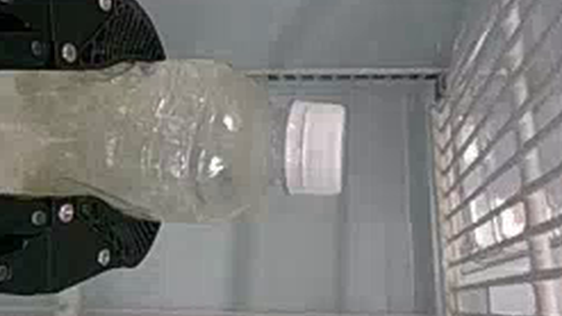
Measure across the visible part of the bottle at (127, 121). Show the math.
Physical span ≈ 4.5 cm
Edges: (127, 64), (127, 212)
Span in the image = 212 − 64 = 148 px
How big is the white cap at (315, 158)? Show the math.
Physical span ≈ 2.9 cm
Edges: (315, 103), (315, 194)
Span in the image = 194 − 103 = 91 px
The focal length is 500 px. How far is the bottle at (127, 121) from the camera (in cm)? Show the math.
Distance = focal length × physical span ÷ span in the image = 500 × 4.5 ÷ 148 = 15.2 cm
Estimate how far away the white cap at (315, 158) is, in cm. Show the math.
Distance = focal length × physical span ÷ span in the image = 500 × 2.9 ÷ 91 = 15.9 cm
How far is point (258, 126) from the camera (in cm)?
15.4
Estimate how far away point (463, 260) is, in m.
0.313
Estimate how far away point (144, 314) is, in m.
0.373
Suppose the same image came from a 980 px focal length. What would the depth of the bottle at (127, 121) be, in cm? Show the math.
Distance = focal length × physical span ÷ span in the image = 980 × 4.5 ÷ 148 = 29.8 cm
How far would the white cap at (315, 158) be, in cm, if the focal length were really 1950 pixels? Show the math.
Distance = focal length × physical span ÷ span in the image = 1950 × 2.9 ÷ 91 = 62.1 cm
